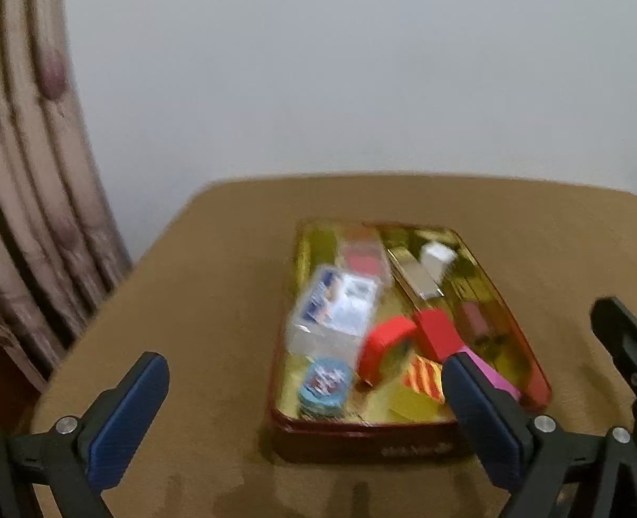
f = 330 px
Ranking the surface at 290,418 and the surface at 478,232 by depth, the farther comes out as the surface at 478,232.
The real-world distance between the surface at 478,232 and the tin near 360,446 is approximately thirty-seven centimetres.
The estimated depth of the tin near 360,446 from the camera is fifteen centimetres.
Of the surface at 511,287 and the surface at 246,230, the one in front from the camera's view is the surface at 511,287.
Looking through the camera, the surface at 140,116 is about fifty-eight centimetres away.
Looking through the camera, the surface at 457,341 is about twenty-four centimetres away.
The estimated depth of the surface at 368,16 from the camera is forty-six centimetres.
The actual distance between the surface at 368,16 and the surface at 457,341 is close to fifty-four centimetres.
